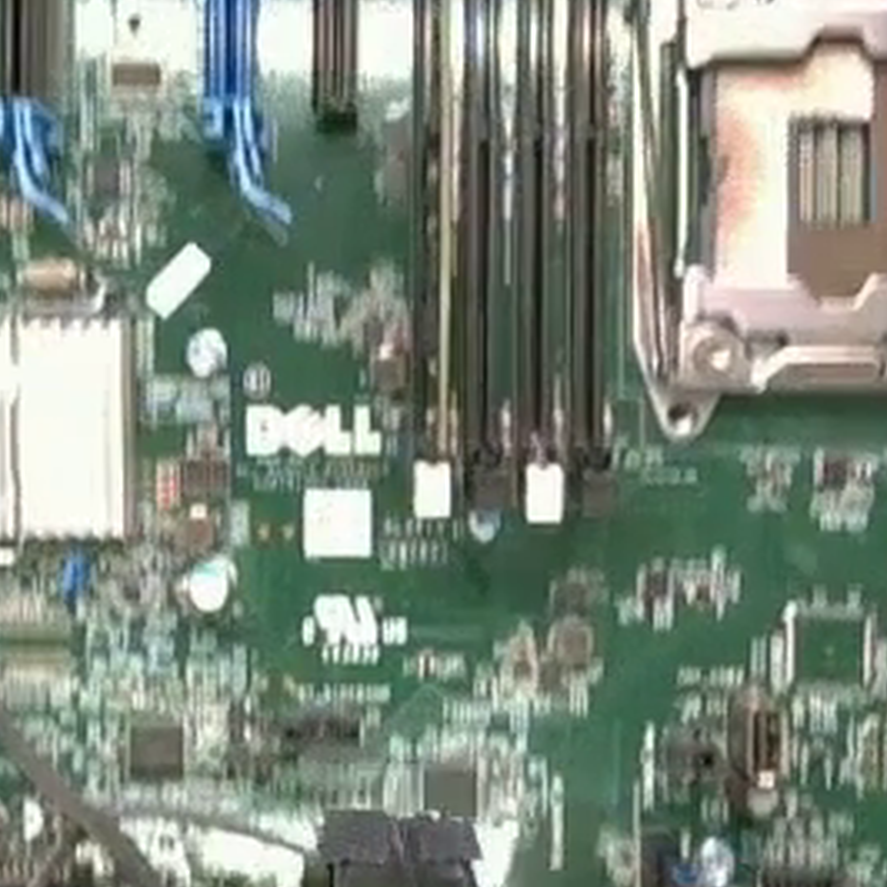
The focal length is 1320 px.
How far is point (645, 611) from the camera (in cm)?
25.9
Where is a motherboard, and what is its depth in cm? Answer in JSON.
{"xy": [535, 268], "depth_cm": 25.5}
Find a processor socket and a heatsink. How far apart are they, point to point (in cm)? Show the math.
Processor socket: pixel (831, 191), depth ≈ 25.4 cm
Heatsink: pixel (15, 425), depth ≈ 25.3 cm
Offset in the image plane ≈ 16.5 cm
Depth offset = 25.4 - 25.3 = 0.1 cm
Distance = √(offset in the image plane² + depth offset²) = √(16.5² + 0.1²) = 16.5 cm
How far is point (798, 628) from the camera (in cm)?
25.8
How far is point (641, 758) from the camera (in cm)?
25.9
